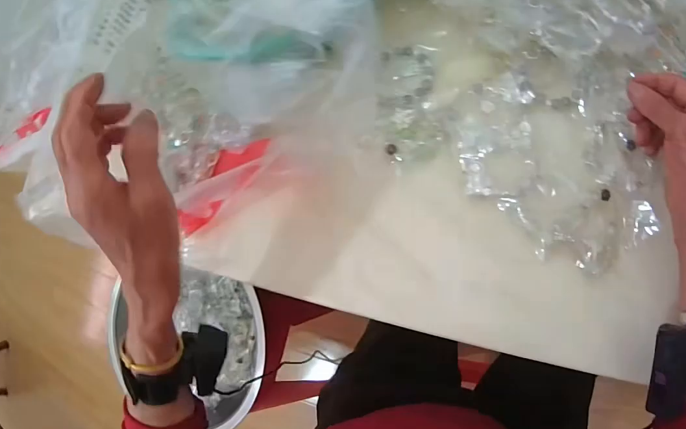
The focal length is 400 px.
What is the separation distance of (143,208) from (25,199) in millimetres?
159

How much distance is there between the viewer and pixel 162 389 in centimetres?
26.8

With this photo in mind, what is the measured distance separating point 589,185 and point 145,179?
0.316m

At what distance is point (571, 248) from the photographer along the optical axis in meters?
0.277

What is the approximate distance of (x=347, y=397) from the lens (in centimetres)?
50.9

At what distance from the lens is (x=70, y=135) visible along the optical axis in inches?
7.11

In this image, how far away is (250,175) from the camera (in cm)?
30.7

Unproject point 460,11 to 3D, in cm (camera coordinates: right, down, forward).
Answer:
(10.8, -19.6, 33.2)

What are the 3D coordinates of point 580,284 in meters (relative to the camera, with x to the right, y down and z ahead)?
(0.188, 0.050, 0.272)

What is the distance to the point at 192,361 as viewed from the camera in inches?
11.44

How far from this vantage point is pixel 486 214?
0.305m

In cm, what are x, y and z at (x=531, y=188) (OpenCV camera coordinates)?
(14.6, -2.4, 28.7)

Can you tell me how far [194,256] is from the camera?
375 millimetres

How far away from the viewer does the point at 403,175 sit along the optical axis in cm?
33.3

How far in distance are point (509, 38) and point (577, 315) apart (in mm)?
242
